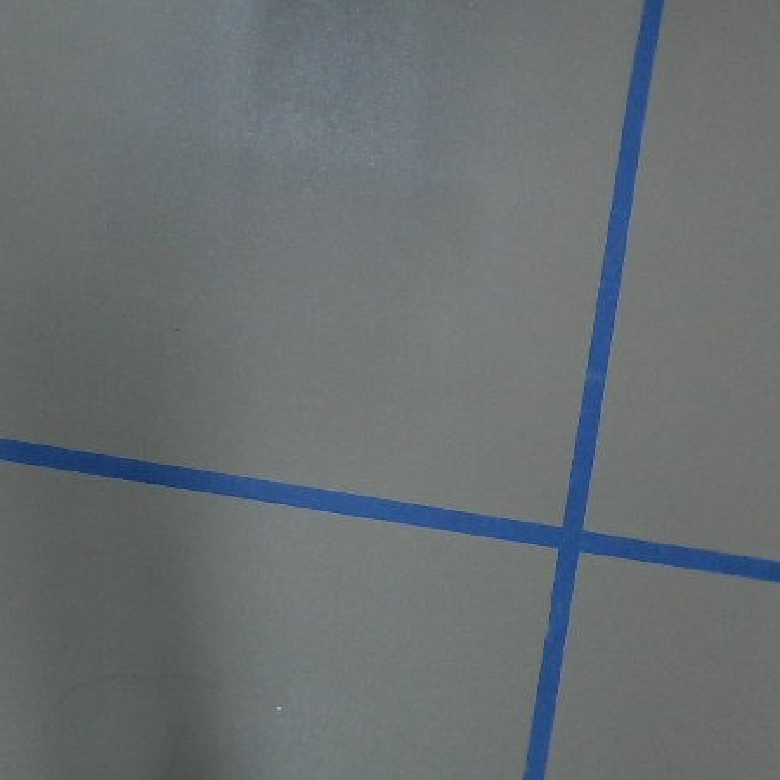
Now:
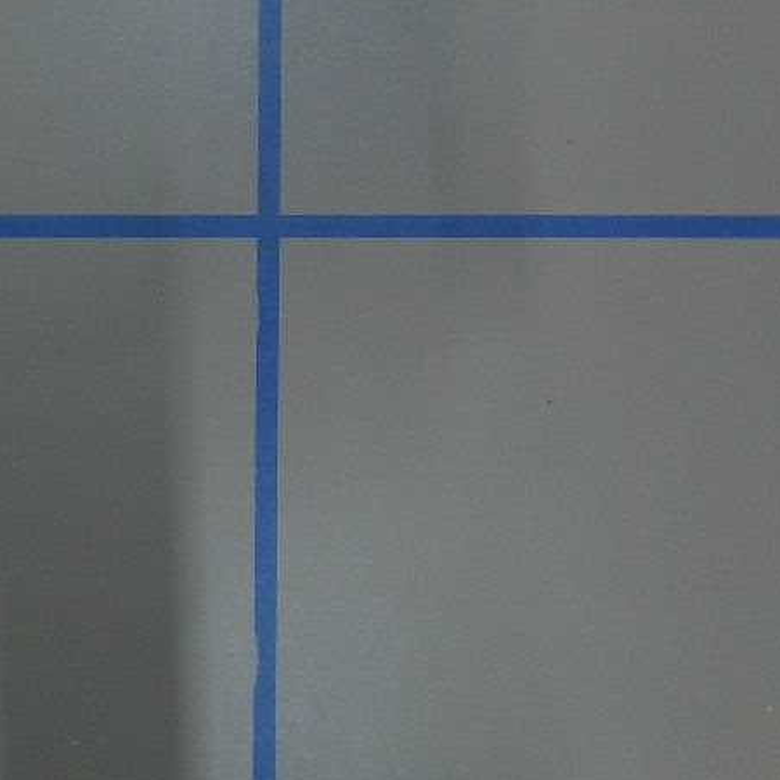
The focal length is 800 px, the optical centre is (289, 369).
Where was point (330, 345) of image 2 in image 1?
[610, 659]
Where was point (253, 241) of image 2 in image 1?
[554, 551]
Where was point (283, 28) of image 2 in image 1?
[610, 359]
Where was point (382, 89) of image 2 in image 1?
[690, 429]
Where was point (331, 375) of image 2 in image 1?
[607, 687]
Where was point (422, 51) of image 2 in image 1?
[729, 400]
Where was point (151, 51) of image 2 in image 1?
[488, 360]
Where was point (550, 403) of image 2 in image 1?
out of view
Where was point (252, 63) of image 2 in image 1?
[577, 386]
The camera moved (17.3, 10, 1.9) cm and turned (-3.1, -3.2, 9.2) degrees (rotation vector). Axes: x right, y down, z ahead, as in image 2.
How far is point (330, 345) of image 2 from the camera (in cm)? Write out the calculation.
Same point in image 1: (610, 659)
Lens distortion: small
Without the rotation = (610, 659) rotated by (3.1, 3.2, -9.2) degrees = (697, 559)
Parallax in x = 697 - 330 = 367 px
Pixels from centre = 697 - 289 = 408 px
Depth = (focal length · move right - pixels from centre · move ahead) / parallax = (800 · 17.3 - 408 · 1.9) / 367 = (13840 - 775.2) / 367 = 13064.8 / 367 = 35.6 cm
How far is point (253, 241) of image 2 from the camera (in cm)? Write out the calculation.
Same point in image 1: (554, 551)
Lens distortion: small
Without the rotation = (554, 551) rotated by (3.1, 3.2, -9.2) degrees = (624, 461)
Parallax in x = 624 - 253 = 371 px
Pixels from centre = 624 - 289 = 335 px
Depth = (focal length · move right - pixels from centre · move ahead) / parallax = (800 · 17.3 - 335 · 1.9) / 371 = (13840 - 636.5) / 371 = 13203.5 / 371 = 35.6 cm
